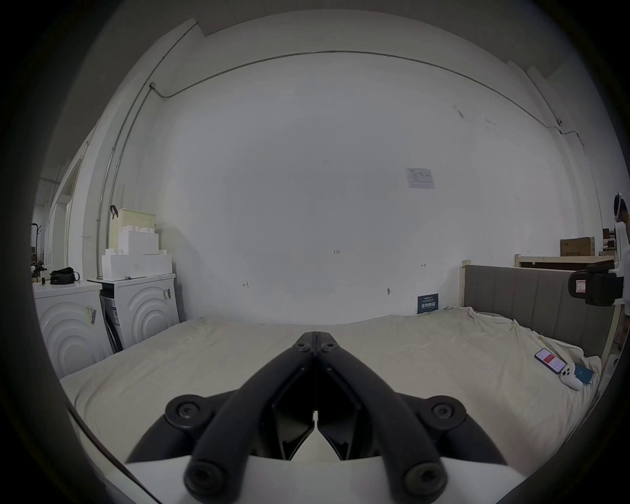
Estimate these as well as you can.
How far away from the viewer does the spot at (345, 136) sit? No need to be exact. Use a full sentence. From the lens, the spot at (345, 136) is about 121cm away.
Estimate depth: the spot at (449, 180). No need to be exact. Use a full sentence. The distance from the camera to the spot at (449, 180) comes out to 115cm.
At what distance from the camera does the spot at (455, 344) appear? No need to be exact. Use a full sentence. The spot at (455, 344) appears at a camera distance of 60cm.
